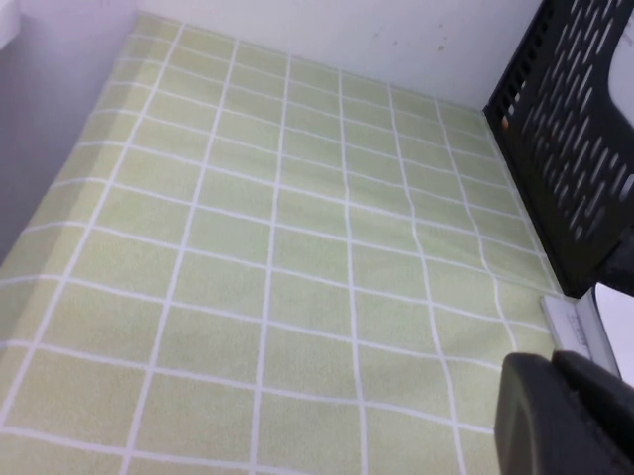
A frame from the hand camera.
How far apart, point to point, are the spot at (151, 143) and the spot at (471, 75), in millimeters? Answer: About 338 millimeters
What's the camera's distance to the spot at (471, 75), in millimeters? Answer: About 590 millimeters
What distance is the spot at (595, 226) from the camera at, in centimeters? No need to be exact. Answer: About 40 centimeters
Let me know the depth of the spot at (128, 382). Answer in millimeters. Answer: About 257 millimeters
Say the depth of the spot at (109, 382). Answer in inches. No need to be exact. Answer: About 10 inches
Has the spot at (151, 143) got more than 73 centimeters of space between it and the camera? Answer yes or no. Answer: No
